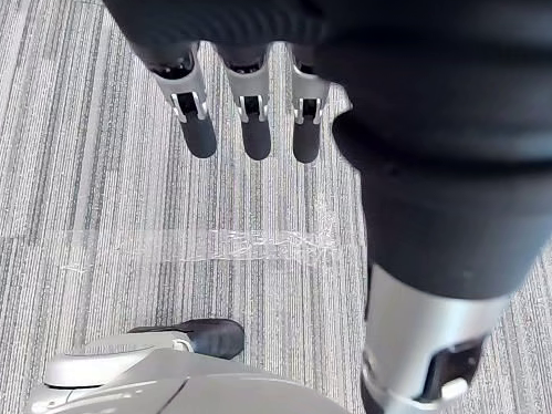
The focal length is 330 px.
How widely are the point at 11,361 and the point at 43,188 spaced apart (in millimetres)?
272

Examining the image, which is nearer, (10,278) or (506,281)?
(506,281)

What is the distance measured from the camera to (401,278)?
0.199 feet

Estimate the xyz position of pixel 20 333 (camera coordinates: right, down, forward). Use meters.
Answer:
(-0.389, 0.194, 0.537)

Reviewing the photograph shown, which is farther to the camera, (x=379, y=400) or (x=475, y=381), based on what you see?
(x=475, y=381)

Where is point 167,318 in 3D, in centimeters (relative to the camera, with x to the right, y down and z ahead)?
(-17.6, 18.2, 56.1)

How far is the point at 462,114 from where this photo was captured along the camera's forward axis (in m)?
0.04

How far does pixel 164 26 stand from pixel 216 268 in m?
0.55

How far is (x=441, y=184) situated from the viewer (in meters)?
0.05

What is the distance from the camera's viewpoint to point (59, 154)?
2.014ft

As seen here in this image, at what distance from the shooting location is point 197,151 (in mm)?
185

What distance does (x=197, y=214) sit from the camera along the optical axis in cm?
61.5

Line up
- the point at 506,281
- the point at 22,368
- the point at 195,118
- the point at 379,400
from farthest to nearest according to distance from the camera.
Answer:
1. the point at 22,368
2. the point at 195,118
3. the point at 379,400
4. the point at 506,281

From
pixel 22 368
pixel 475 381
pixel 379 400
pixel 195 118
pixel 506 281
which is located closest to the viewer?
pixel 506 281

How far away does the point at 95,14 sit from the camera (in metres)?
0.71

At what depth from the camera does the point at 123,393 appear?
16.5 centimetres

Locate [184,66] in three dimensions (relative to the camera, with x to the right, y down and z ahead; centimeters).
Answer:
(-3.2, -4.9, 12.1)

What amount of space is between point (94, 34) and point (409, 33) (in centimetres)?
81.8

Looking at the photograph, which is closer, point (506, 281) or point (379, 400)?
point (506, 281)

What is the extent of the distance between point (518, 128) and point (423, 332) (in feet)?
0.13

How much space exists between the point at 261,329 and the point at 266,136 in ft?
1.50

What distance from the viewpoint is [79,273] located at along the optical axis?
0.57 meters

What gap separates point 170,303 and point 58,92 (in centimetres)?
44.1
